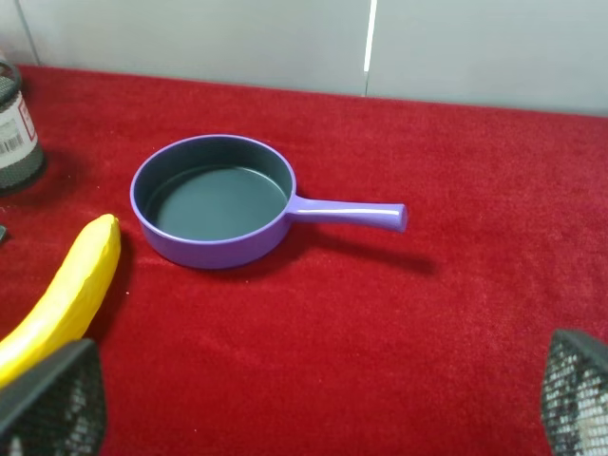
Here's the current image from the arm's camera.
If the gripper swept sideways toward the banana, which of its sides, right or left, would the gripper reach first, as seen from the camera?
right

Which direction, left or right, in the camera's frame, would you tell someone to slide the gripper so it sits level with the banana side to side?
left

